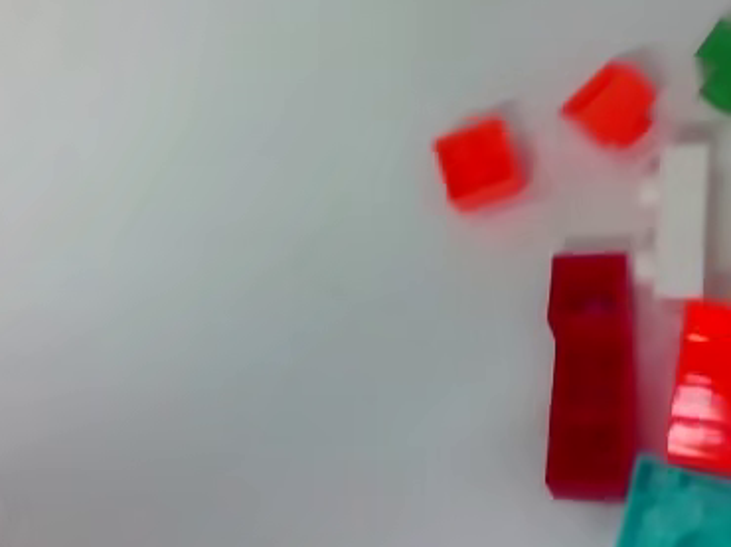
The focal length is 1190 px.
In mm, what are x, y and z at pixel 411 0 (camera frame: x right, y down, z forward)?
(11, -65, 284)

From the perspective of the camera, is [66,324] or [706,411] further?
[66,324]

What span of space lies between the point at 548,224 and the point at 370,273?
0.138 feet

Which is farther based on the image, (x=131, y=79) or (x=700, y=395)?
(x=131, y=79)

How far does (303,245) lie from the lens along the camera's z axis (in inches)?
11.03

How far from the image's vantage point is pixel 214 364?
281 mm

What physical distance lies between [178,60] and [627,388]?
0.141 m

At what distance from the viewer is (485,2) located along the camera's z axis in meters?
0.277

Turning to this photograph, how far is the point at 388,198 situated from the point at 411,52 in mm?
36

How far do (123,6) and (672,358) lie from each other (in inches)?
6.60

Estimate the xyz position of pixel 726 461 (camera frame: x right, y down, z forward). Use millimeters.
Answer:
(68, 35, 228)

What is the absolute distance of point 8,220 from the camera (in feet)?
1.018

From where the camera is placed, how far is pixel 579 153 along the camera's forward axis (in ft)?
0.860

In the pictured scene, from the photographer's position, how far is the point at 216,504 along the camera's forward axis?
27.3 centimetres

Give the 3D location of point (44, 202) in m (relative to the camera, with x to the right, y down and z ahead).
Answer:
(-0.083, -0.018, 0.308)

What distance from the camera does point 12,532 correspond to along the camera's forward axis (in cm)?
29.0

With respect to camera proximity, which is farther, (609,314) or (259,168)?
(259,168)

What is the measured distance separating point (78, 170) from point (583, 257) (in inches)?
5.30

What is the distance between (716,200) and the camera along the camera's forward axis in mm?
250

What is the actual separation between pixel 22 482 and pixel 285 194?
94 millimetres

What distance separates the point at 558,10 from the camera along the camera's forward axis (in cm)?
27.0
